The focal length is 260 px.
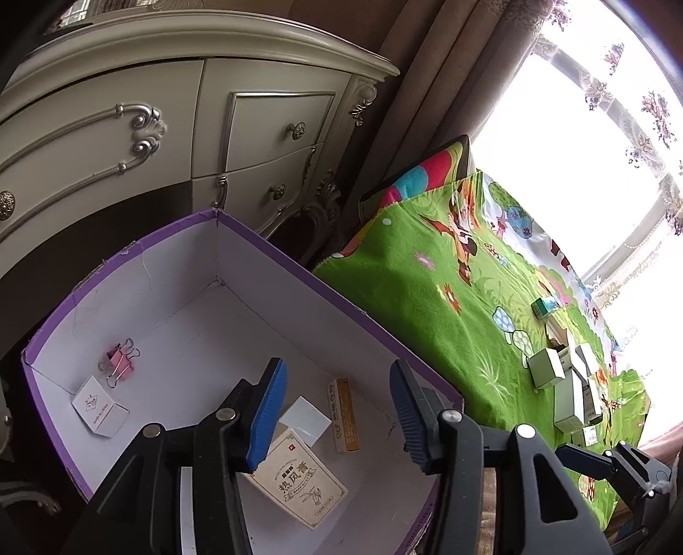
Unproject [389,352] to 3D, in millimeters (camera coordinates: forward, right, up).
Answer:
(221, 45, -49)

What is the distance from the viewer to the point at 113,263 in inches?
6.30

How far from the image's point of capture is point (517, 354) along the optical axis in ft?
0.893

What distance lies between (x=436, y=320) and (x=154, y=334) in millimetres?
294

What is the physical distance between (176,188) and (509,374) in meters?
0.450

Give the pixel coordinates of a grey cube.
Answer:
(305, 421)

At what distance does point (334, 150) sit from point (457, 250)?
31.1 cm

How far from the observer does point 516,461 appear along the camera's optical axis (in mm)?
49

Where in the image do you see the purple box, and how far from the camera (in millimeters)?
(299, 273), 225 millimeters

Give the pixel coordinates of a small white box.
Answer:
(100,412)

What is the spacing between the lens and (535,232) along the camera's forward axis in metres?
0.562

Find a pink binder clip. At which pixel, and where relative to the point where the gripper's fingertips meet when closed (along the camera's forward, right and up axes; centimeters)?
(120, 363), offset (6.0, -21.6, -3.3)

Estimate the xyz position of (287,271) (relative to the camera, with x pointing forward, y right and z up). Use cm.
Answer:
(23.0, -4.3, 2.1)

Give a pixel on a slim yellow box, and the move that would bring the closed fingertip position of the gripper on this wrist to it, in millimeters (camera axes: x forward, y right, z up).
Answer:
(344, 414), offset (114, 8, -85)

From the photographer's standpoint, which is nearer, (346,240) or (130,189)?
(130,189)

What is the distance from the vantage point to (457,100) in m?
0.372

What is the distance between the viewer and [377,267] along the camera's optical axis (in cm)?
23.3

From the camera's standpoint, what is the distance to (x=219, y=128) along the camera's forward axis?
0.229 m

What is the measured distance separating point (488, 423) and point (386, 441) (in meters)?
0.120

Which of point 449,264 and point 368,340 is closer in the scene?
point 368,340

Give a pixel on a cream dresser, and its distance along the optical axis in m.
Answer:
(171, 128), 0.188 m

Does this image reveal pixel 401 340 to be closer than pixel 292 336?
Yes

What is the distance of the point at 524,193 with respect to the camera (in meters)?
0.559
